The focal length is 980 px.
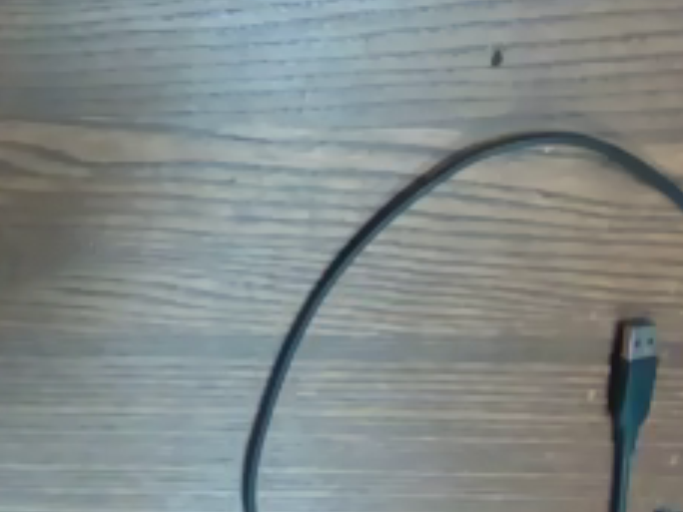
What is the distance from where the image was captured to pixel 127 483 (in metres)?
0.342

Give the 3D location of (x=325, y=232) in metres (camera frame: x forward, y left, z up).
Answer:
(0.338, 0.007, 0.008)

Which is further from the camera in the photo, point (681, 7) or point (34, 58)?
point (681, 7)

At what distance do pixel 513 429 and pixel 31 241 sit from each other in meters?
0.189

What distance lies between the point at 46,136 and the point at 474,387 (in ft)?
0.584

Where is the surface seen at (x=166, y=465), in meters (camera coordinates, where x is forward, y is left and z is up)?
(0.344, 0.063, -0.075)

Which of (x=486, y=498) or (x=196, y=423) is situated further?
(x=486, y=498)

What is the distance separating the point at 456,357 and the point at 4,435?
0.163m

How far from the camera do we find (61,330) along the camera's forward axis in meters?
0.322

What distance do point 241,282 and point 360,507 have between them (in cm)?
9.9

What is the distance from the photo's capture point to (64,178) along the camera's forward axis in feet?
1.018

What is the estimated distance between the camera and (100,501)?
0.341 m

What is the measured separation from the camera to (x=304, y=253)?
0.338 metres

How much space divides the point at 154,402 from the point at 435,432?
104mm

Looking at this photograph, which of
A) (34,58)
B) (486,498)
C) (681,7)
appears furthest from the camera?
(486,498)

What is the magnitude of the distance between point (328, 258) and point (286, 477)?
0.271 ft

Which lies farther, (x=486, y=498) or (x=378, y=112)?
(x=486, y=498)

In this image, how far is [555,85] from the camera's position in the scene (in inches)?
13.68

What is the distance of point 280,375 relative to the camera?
34.7cm

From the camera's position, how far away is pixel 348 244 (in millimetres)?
342

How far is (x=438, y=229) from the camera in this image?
34.9cm

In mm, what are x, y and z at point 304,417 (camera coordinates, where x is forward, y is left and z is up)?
(354, 15, -58)

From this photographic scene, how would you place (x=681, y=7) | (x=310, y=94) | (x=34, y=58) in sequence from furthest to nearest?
(x=681, y=7) → (x=310, y=94) → (x=34, y=58)
